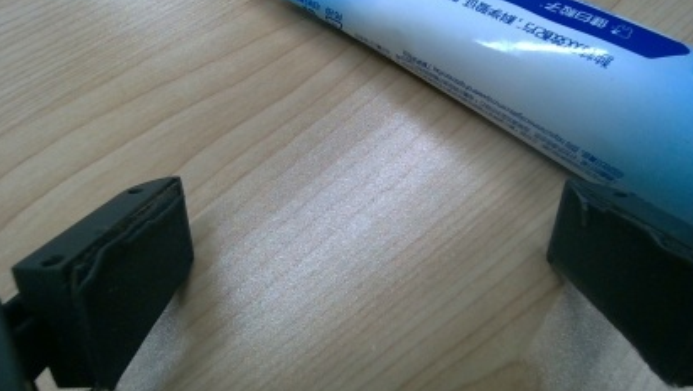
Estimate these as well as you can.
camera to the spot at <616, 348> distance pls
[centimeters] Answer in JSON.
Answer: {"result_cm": 9.0}
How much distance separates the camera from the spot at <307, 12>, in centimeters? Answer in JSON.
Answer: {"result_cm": 13.2}
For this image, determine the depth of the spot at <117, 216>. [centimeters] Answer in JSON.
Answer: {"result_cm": 6.4}
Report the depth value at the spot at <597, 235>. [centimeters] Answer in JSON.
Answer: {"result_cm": 7.0}
